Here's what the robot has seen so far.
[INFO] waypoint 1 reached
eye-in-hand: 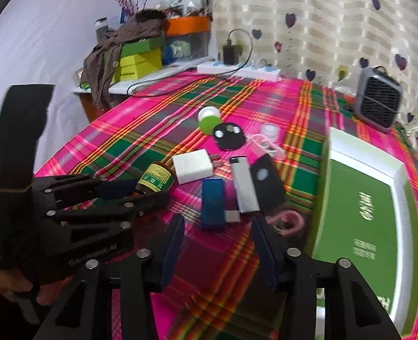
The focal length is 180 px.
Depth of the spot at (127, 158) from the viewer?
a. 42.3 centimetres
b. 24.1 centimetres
b. 24.1 centimetres
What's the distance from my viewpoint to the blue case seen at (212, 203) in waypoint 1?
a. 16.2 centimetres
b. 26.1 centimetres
a. 16.2 centimetres
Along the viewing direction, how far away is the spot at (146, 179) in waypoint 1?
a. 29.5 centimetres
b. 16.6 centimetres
b. 16.6 centimetres
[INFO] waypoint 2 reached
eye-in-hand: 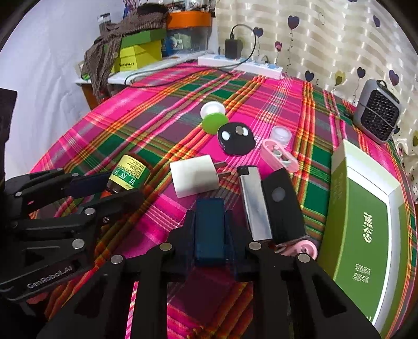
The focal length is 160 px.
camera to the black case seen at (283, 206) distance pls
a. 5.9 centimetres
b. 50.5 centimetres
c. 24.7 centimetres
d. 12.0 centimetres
d. 12.0 centimetres
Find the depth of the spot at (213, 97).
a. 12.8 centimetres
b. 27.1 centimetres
b. 27.1 centimetres
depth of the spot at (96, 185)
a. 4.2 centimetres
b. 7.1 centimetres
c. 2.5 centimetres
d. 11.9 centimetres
d. 11.9 centimetres
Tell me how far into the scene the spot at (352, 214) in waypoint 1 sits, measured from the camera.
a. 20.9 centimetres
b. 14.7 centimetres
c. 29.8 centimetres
b. 14.7 centimetres
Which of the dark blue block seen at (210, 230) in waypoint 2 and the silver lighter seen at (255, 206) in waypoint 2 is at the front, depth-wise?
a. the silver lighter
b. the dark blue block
b. the dark blue block
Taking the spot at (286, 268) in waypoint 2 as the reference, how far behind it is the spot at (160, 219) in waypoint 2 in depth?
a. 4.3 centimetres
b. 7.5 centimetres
b. 7.5 centimetres
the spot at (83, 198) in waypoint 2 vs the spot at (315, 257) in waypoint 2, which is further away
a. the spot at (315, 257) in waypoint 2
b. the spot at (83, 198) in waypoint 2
b. the spot at (83, 198) in waypoint 2
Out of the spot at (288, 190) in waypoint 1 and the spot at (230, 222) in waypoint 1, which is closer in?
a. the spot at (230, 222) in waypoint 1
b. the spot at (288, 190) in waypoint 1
a. the spot at (230, 222) in waypoint 1
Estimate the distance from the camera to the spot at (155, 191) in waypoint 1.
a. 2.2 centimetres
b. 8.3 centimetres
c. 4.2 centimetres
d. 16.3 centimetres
d. 16.3 centimetres
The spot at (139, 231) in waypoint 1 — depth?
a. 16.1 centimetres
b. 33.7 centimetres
a. 16.1 centimetres
